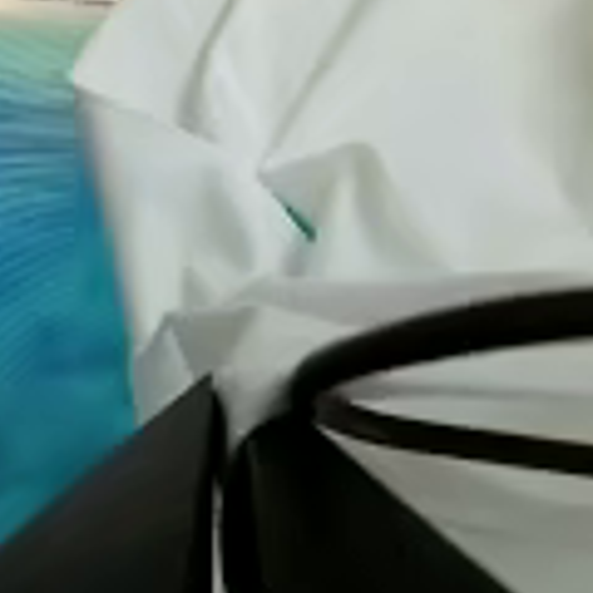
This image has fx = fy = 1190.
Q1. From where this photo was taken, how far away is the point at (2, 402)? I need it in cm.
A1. Looks like 34 cm.

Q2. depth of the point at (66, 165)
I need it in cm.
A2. Around 34 cm.

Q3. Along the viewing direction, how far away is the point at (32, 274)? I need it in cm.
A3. Its depth is about 34 cm.

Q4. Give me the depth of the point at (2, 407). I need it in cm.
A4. It's about 34 cm away.

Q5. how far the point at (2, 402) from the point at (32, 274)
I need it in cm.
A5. Roughly 4 cm.

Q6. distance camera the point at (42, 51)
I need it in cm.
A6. Around 33 cm.

